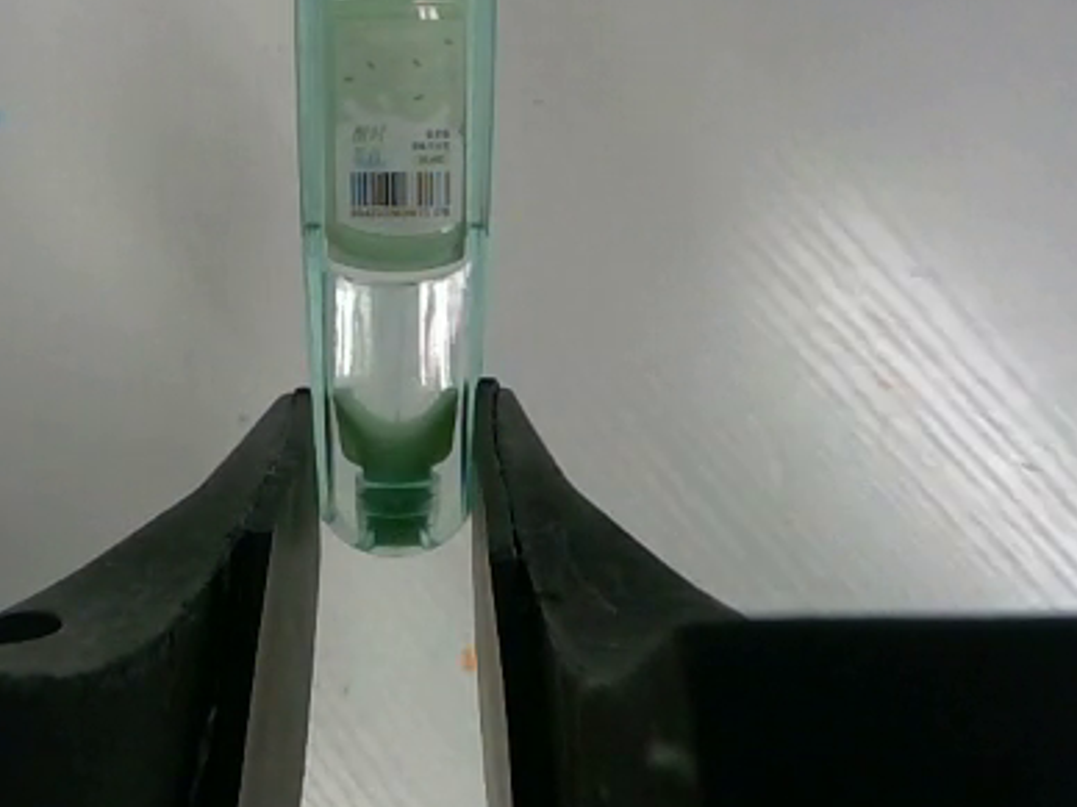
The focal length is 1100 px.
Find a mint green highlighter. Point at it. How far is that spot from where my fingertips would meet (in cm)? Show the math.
Where the fingertips would meet: at (399, 416), depth ~ 14.9 cm
Mint green highlighter: at (392, 156), depth ~ 14.0 cm
Ahead = object depth - fingertip depth = 14.0 - 14.9 = -0.9 cm
Right of the fingertips ~ -0.1 cm
Down from the fingertips ~ -3.4 cm
Straight-line distance = sqrt(ahead**2 + right**2 + down**2) = sqrt((-0.9)**2 + (-0.1)**2 + (-3.4)**2) = 3.5 cm
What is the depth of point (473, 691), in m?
0.258
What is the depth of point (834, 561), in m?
0.257
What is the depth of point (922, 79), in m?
0.268
